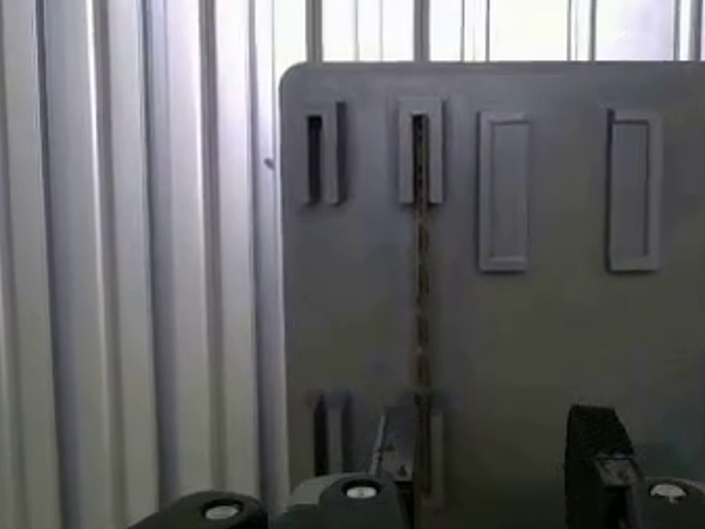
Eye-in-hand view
- What's the depth of pixel 609,461 in this frame (m)? Roughly is fine. Digits only.
= 0.13
- Say the depth of the grey fixture plate at 601,358. (Unit: m) Roughly is fine. Digits only.
= 0.30
- 0.13 m: is pixel 547,415 farther than that from the camera?
= yes
- Work out how far pixel 547,415 is from the grey fixture plate at 601,358. (Unit: m) Roughly is fine. Digits only.
= 0.03
- For this image, determine the depth of pixel 664,78. (Unit: m) Roughly is fine. Digits only.
= 0.28
- If you stretched a string from pixel 293,306 straight to pixel 609,461, how long would it be (m)? Roughly is fine. Digits only.
= 0.19
